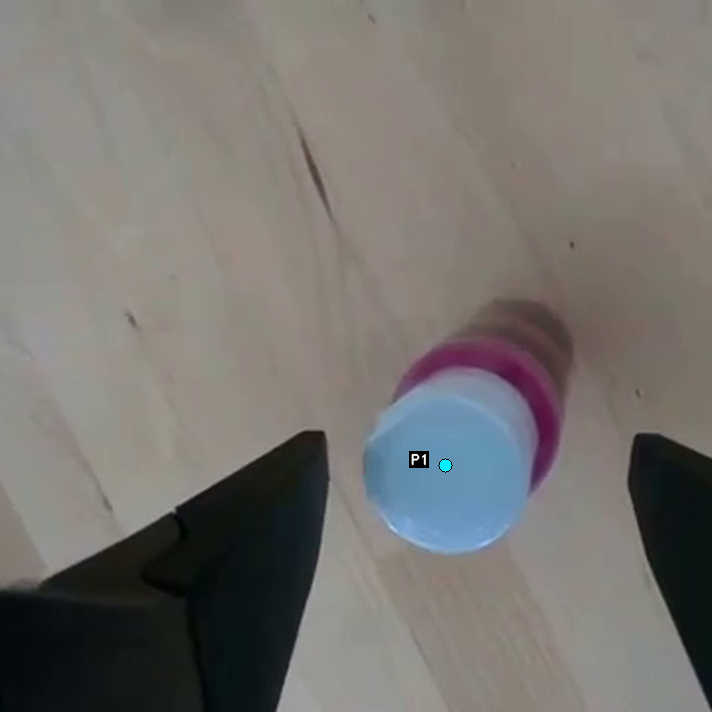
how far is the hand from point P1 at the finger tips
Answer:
0.011 meters
